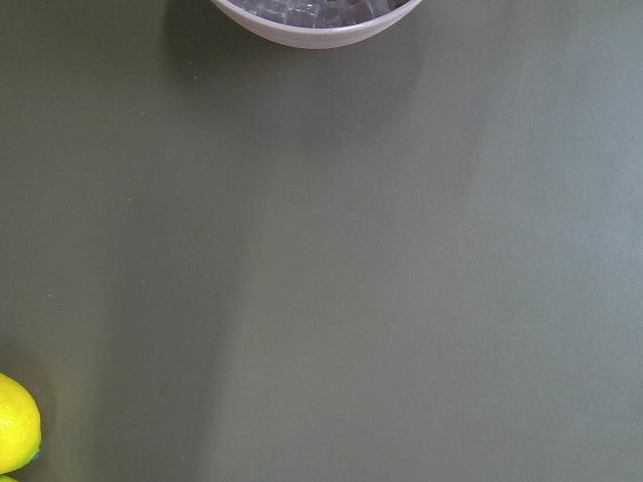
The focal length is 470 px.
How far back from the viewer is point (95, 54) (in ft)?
1.195

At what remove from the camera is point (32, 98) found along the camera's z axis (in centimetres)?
36.1

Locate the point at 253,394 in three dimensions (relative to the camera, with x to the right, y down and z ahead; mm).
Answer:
(-54, 121, 372)

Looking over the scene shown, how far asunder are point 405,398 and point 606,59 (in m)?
0.324

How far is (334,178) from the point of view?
375 mm

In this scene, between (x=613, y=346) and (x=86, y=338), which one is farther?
(x=613, y=346)

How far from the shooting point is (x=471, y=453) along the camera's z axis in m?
0.381

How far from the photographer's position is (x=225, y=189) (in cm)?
37.0

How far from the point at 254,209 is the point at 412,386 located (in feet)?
0.621

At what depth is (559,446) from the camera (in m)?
0.386

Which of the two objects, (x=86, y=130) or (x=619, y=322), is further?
(x=619, y=322)

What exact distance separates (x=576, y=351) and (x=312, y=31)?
32.1 cm

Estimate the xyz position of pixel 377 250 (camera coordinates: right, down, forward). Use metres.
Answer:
(0.045, 0.008, 0.377)

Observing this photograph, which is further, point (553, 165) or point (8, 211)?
point (553, 165)

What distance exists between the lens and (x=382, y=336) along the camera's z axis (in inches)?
14.86

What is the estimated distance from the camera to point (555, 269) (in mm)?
385

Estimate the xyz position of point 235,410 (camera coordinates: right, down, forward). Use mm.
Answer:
(-67, 133, 371)

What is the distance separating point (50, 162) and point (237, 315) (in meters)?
0.185

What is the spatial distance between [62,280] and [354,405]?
0.247 metres

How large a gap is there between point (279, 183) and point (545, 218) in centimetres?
21.7

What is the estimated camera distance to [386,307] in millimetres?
378
